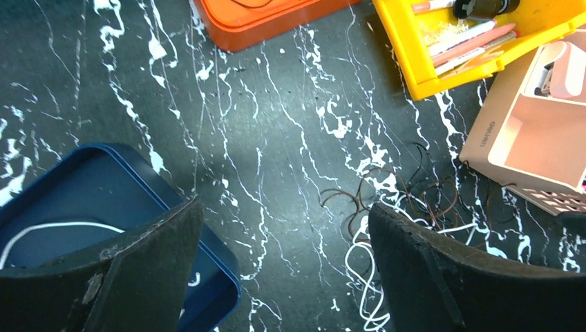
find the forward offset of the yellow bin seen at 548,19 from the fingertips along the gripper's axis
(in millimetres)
240 millimetres
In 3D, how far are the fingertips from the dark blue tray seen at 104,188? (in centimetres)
21.3 centimetres
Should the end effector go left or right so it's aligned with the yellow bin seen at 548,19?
right
